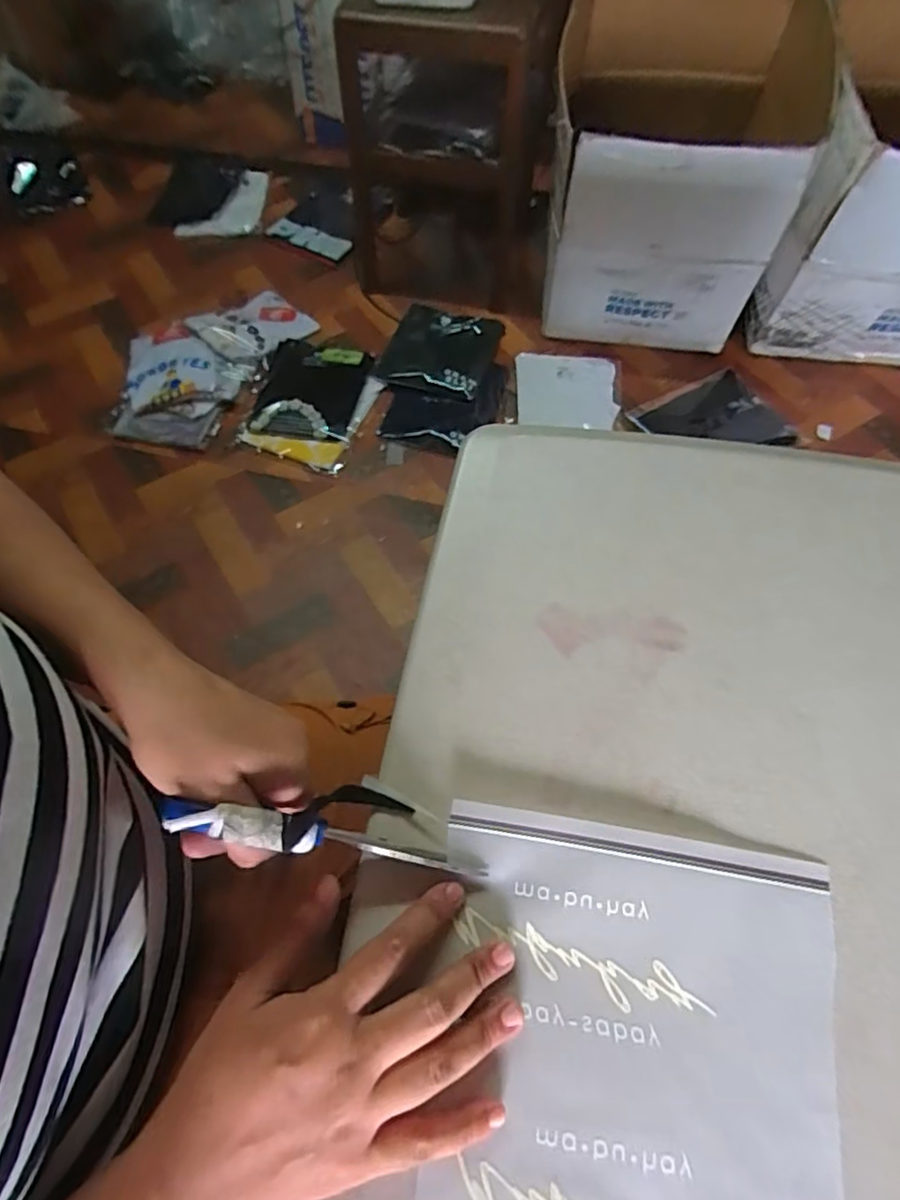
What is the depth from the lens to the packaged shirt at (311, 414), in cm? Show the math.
Opposite edges: (341, 344), (289, 461)
Actual span across the view ≈ 27.2 cm
Apparent span = √((341 − 289)² + (461 − 344)²) = 128 px
Focal length ≈ 610 px
Depth = focal length × actual span / apparent span = 610 × 27.2 / 128 = 129.6 cm
